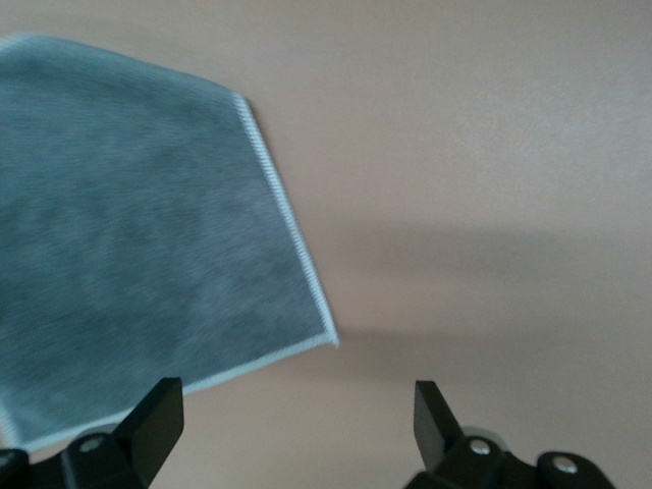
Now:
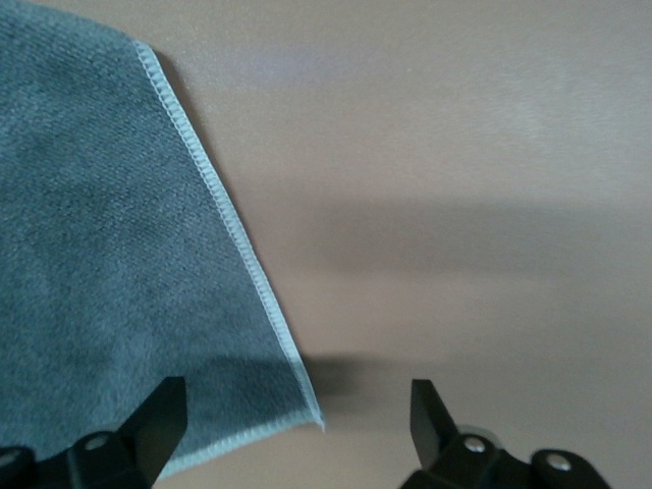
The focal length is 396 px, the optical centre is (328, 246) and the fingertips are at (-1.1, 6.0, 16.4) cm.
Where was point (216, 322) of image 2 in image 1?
[270, 271]
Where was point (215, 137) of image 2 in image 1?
[278, 151]
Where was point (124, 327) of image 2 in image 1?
[209, 272]
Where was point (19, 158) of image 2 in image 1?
[151, 161]
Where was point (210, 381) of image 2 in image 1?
[262, 312]
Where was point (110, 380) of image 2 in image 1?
[197, 308]
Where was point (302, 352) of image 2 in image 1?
[326, 294]
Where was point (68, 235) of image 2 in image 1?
[178, 211]
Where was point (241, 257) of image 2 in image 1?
[289, 228]
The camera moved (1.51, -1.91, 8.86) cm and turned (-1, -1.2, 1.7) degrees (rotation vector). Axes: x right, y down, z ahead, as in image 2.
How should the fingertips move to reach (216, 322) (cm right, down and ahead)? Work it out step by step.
In image 1: (270, 271)
Lens distortion: small
With the camera's turn undone = (270, 271) rotated by (1, 1.2, -1.7) degrees = (279, 266)
Shift in x = 279 − 216 = 63 px
Pixels from centre = 279 − 328 = -49 px
Depth = (focal length × move right − pixels from centre × move ahead) ÷ shift = (396 × 1.51 − (-49) × 8.86) ÷ 63 = (597.96 − (-434.14)) ÷ 63 = 1032.1 ÷ 63 = 16.4 cm
Right of the camera = (x − centre x) × depth ÷ focal length = (216 − 328) × 16.4 ÷ 396 = -4.6 cm
Down from the camera = (y − centre y) × depth ÷ focal length = (322 − 246) × 16.4 ÷ 396 = 3.1 cm
From the fingertips = (right, down, depth) − fingertips = (-4.6, 3.1, 16.4) − (-1.1, 6.0, 16.4) = (-3.5, -2.9, 0.0) cm
Between the fingers? no
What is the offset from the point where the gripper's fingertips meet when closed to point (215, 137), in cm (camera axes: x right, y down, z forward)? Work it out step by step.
In image 1: (278, 151)
Lens distortion: small
With the camera's turn undone = (278, 151) rotated by (1, 1.2, -1.7) degrees = (283, 145)
Shift in x = 283 − 215 = 68 px
Pixels from centre = 283 − 328 = -45 px
Depth = (focal length × move right − pixels from centre × move ahead) ÷ shift = (396 × 1.51 − (-45) × 8.86) ÷ 68 = (597.96 − (-398.7)) ÷ 68 = 996.66 ÷ 68 = 14.7 cm
Right of the camera = (x − centre x) × depth ÷ focal length = (215 − 328) × 14.7 ÷ 396 = -4.2 cm
Down from the camera = (y − centre y) × depth ÷ focal length = (137 − 246) × 14.7 ÷ 396 = -4.0 cm
From the fingertips = (right, down, depth) − fingertips = (-4.2, -4.0, 14.7) − (-1.1, 6.0, 16.4) = (-3.1, -10.0, -1.7) cm
Between the fingers? no
